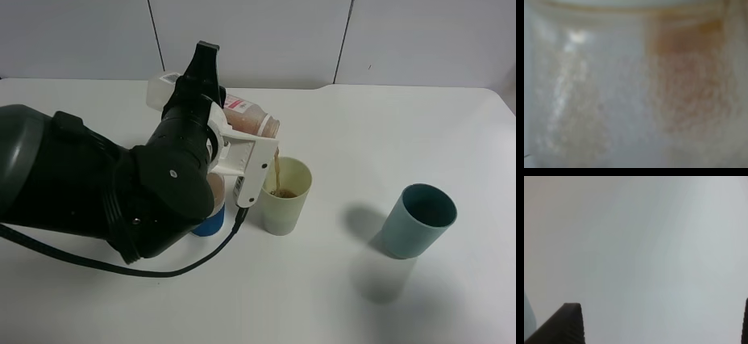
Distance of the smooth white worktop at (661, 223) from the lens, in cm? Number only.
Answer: 49.8
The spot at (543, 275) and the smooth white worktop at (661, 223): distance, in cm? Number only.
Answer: 21.0
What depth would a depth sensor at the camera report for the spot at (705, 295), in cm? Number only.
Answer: 42.2
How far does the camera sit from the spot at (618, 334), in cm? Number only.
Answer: 37.9
